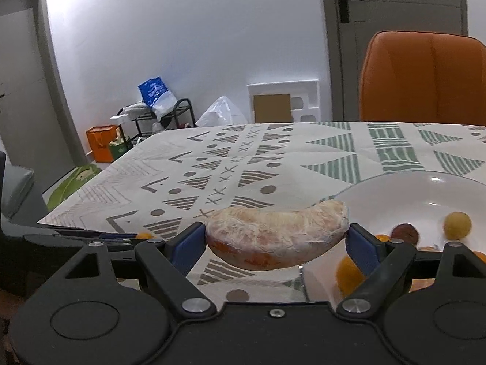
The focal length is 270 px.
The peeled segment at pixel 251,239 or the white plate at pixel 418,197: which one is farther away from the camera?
white plate

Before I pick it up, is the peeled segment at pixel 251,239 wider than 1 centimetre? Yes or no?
yes

